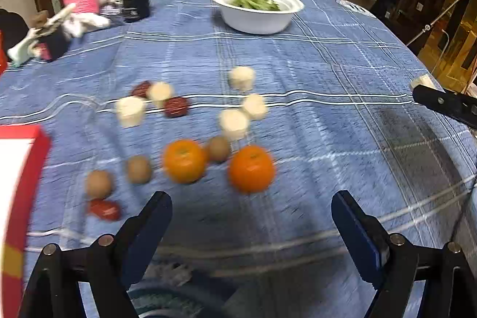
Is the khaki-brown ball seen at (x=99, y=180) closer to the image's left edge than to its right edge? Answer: yes
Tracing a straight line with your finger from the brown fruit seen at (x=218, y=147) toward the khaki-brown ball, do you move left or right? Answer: left
